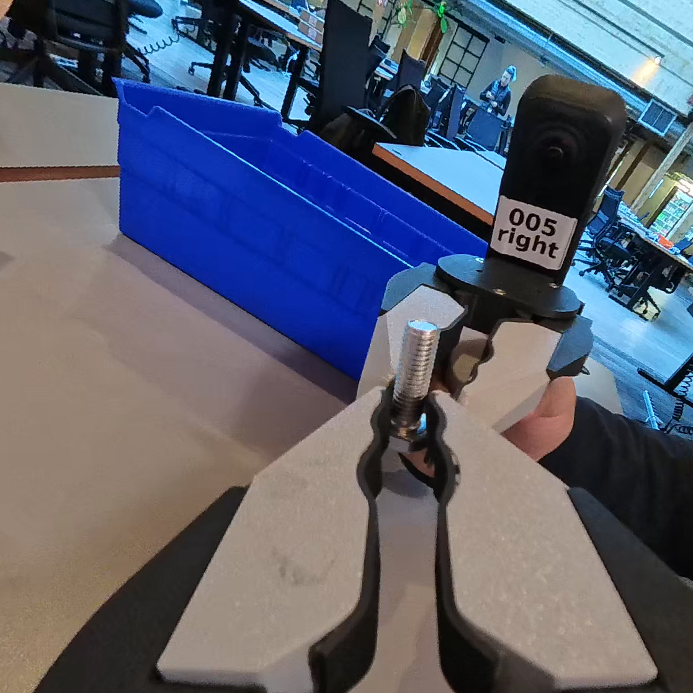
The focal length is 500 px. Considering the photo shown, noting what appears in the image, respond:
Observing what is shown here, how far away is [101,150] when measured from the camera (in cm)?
57.6

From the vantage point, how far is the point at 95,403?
272 millimetres

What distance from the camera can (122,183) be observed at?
0.420m

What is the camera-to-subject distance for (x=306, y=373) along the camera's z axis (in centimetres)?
37.6

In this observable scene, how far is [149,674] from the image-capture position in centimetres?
6.1

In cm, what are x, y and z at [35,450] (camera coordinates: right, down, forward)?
(-13.3, 5.0, 23.5)

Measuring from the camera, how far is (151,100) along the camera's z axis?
1.384ft

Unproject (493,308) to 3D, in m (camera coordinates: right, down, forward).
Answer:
(0.070, -0.015, 0.231)

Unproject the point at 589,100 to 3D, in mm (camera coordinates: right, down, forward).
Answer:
(100, -95, 211)

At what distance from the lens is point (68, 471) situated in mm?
230

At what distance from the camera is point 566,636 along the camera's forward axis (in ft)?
0.192

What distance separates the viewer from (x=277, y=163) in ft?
1.889
